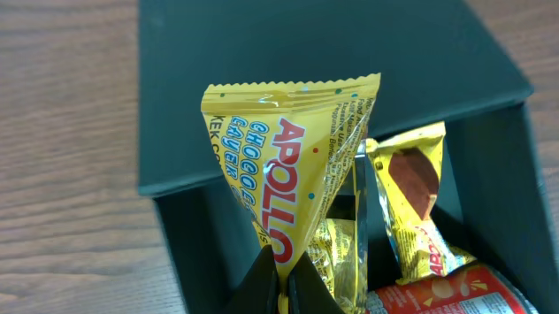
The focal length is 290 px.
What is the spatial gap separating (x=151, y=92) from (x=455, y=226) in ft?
0.767

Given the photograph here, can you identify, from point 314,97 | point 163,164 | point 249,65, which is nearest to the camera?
point 314,97

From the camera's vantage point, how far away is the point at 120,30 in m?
0.223

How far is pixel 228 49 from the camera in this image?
172 mm

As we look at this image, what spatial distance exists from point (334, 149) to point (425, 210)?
126 millimetres

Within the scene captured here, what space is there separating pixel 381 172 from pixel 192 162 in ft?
0.419

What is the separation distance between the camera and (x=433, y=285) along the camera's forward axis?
18.0 centimetres

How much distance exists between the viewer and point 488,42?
0.149 metres

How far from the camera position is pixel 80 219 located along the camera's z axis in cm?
22.7

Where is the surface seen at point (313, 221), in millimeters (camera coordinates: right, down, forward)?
(10, 19, 84)

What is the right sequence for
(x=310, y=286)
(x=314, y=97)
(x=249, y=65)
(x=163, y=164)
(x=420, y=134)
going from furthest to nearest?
(x=420, y=134), (x=249, y=65), (x=163, y=164), (x=314, y=97), (x=310, y=286)

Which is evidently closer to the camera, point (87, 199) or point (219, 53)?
point (219, 53)

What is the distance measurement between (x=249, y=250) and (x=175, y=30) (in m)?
0.165

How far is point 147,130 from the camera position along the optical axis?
0.152m

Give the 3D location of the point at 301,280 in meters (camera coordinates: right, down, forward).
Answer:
(0.005, 0.029, 0.067)

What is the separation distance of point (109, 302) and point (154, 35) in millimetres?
207

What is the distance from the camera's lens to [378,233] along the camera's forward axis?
22.0 centimetres

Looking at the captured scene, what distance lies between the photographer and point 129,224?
22.7 cm

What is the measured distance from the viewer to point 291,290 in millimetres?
67

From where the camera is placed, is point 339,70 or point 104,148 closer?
point 339,70

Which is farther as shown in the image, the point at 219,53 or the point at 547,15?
the point at 547,15

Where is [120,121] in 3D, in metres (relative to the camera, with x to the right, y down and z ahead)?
(-0.124, -0.028, 0.225)

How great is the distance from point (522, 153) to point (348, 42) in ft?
0.353
